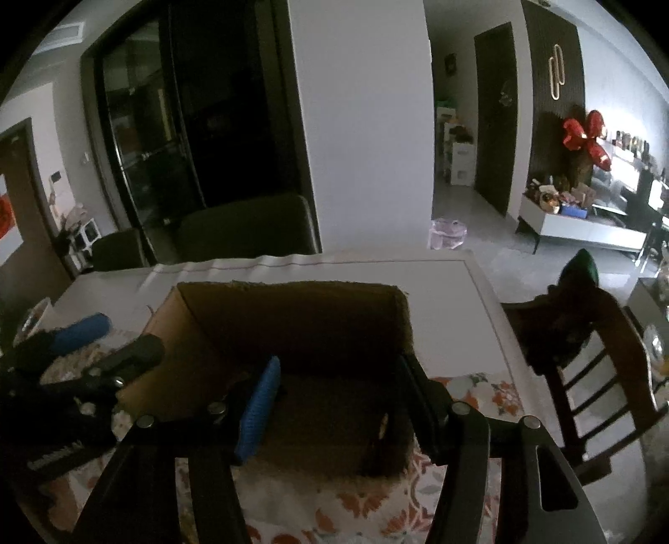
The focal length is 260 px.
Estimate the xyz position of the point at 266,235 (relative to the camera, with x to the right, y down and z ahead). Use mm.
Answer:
(-166, -121, 568)

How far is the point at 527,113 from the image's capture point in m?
1.33

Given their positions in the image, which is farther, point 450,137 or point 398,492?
point 450,137

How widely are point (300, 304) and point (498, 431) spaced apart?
187 mm

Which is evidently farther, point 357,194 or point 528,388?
point 357,194

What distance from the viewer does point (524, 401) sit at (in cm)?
23.6

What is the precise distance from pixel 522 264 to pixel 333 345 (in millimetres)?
1920

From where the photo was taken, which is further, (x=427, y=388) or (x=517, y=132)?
(x=517, y=132)

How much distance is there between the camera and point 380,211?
4.124ft

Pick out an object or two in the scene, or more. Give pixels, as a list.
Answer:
- wooden chair (585, 356)

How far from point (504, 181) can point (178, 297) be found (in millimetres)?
2828

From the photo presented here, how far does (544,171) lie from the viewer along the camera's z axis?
1.53 m

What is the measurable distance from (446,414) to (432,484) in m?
0.21

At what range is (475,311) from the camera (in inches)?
14.39

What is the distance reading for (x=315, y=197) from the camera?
1.23 m

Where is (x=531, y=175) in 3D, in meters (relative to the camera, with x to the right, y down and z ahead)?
(1.662, -0.974, 1.600)

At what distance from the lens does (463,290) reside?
405mm

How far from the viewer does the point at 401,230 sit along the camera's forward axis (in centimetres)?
132.0
